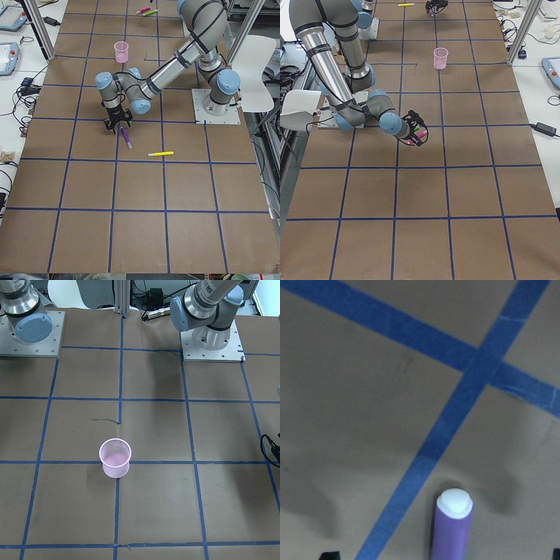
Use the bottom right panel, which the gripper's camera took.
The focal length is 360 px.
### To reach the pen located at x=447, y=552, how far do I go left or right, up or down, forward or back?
Right: 0.1 centimetres; up: 0.3 centimetres; forward: 0.1 centimetres.

